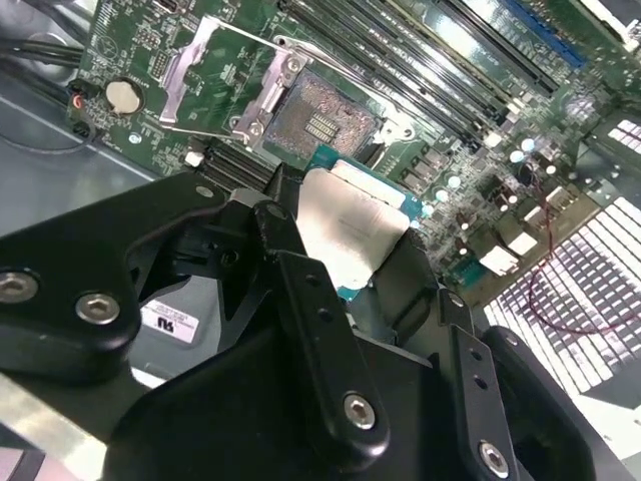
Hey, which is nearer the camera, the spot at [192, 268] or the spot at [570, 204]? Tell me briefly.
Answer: It looks like the spot at [192, 268] is nearer.
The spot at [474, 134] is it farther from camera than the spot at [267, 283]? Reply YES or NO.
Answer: YES
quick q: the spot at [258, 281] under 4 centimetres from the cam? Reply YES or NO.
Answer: NO
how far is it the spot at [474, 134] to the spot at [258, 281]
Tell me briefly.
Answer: That's roughly 20.1 centimetres.
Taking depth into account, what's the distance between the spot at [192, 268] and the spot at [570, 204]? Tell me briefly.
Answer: About 25.3 centimetres apart.
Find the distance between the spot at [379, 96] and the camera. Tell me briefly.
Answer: About 24.1 centimetres.
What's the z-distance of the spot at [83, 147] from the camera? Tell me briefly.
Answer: Maybe 25.4 centimetres.
